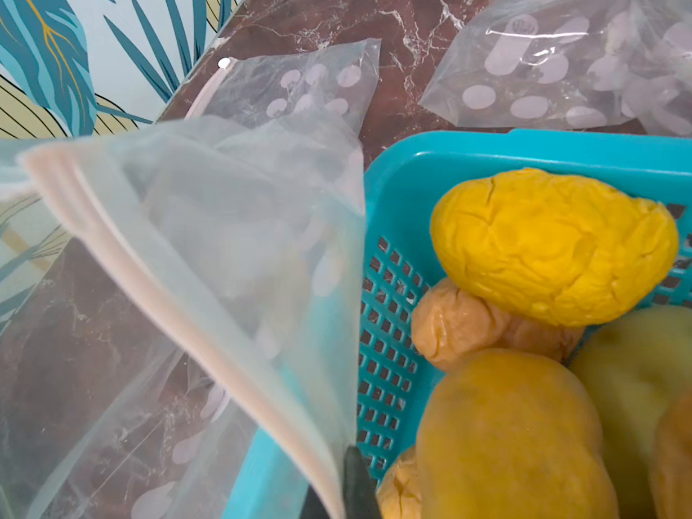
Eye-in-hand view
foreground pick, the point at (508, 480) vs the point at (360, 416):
the point at (508, 480)
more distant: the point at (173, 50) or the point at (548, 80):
the point at (173, 50)
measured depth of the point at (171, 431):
30.1 cm
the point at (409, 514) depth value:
17.1 cm
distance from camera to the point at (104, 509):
29.7 cm
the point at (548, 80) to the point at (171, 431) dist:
38.7 cm
